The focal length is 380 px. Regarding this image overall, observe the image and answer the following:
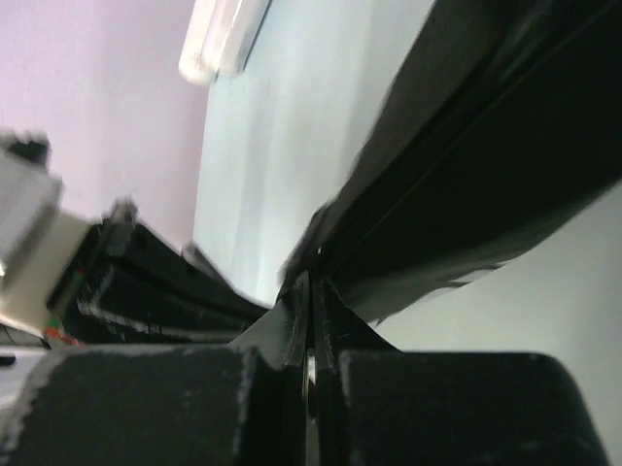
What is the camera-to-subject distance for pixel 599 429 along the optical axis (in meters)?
0.212

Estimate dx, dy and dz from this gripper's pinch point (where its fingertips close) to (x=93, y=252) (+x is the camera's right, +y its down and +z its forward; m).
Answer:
(-0.109, -0.008, 0.039)

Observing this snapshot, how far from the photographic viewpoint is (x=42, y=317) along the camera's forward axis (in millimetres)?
173

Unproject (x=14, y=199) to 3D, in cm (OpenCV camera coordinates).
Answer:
(-11.2, -1.3, 14.0)

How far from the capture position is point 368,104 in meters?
0.364

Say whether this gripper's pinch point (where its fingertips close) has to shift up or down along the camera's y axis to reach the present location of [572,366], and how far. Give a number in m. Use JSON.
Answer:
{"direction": "down", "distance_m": 0.061}

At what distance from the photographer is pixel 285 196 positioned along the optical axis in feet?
1.622

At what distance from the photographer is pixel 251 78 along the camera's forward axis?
0.575 meters

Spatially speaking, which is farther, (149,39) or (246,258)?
(149,39)

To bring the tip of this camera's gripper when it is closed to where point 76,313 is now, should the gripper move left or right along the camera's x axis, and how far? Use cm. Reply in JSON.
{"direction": "left", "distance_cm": 11.1}

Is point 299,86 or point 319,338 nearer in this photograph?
point 319,338

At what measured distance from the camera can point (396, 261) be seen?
0.539ft

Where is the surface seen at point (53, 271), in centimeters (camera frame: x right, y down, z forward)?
(-12.4, 1.7, 17.8)

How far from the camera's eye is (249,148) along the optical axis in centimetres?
58.3

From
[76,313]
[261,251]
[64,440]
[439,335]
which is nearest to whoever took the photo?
[64,440]

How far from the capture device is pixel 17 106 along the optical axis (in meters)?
0.624

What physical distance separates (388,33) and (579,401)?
14.64 inches

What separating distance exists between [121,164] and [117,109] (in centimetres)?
10.4

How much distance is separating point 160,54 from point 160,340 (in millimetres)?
673

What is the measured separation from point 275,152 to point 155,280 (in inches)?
13.52

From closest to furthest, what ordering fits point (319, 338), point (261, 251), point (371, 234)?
point (319, 338) → point (371, 234) → point (261, 251)

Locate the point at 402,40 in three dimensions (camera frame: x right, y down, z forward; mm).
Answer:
(76, -170, 329)

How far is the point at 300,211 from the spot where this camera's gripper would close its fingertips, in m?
0.317

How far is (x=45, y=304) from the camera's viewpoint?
17.4 centimetres

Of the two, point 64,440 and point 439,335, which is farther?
point 439,335

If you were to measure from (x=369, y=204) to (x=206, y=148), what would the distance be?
65.7 centimetres

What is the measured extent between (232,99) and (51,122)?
326mm
